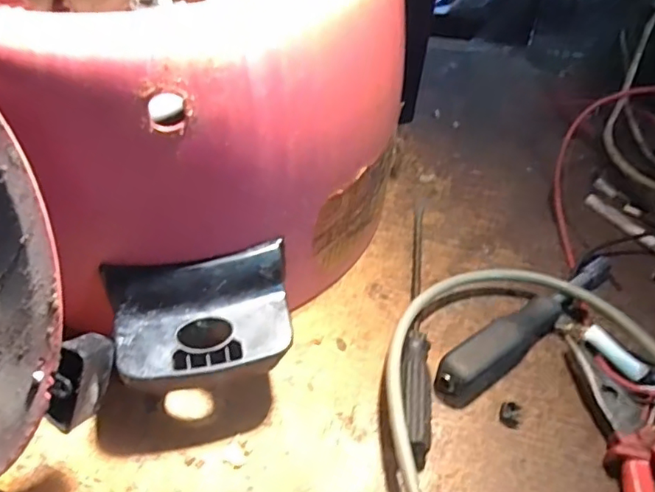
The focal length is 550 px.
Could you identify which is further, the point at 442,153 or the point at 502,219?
the point at 442,153

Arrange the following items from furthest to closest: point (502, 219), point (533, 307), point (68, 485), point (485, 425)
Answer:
1. point (502, 219)
2. point (533, 307)
3. point (485, 425)
4. point (68, 485)

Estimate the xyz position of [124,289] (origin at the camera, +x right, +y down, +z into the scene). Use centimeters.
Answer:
(-11.6, 2.5, 30.4)

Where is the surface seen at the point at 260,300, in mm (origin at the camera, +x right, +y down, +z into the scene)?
(-40, 32, 322)

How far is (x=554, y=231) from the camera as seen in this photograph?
453 mm

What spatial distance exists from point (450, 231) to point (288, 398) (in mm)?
193

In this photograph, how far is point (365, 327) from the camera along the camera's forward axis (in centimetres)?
38.5

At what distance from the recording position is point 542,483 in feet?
1.052

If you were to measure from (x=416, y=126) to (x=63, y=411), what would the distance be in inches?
16.31

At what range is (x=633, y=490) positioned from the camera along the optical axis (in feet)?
1.018

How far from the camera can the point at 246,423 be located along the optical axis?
331 millimetres

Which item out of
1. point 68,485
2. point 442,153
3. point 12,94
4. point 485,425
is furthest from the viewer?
point 442,153

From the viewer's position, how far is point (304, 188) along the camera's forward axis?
1.037ft

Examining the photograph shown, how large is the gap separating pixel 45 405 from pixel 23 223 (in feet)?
0.292

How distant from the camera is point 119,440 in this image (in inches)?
12.52

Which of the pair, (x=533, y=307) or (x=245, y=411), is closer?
(x=245, y=411)

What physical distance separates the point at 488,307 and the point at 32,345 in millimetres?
295

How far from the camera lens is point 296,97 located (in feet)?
0.909

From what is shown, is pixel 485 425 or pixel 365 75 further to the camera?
pixel 485 425

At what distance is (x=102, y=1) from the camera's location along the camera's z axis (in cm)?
37.3

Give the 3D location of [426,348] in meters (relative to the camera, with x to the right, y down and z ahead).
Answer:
(0.061, 0.065, 0.363)

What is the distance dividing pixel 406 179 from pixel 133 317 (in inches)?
10.91

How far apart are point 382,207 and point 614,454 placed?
0.233m
